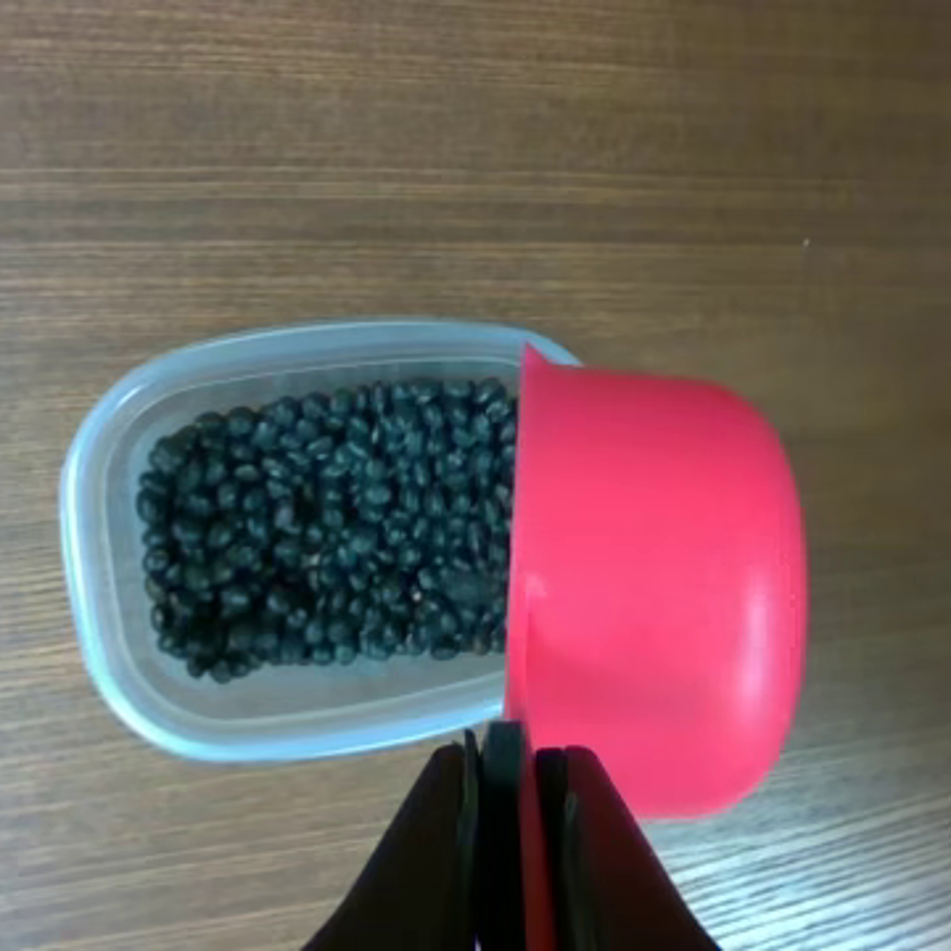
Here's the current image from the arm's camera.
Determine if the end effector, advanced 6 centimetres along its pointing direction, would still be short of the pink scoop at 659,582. nope
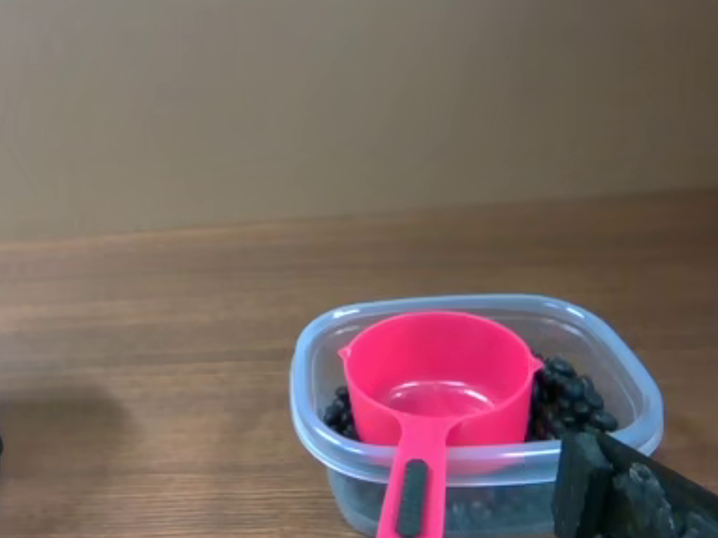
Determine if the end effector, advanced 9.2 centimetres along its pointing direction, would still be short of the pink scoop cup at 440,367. yep
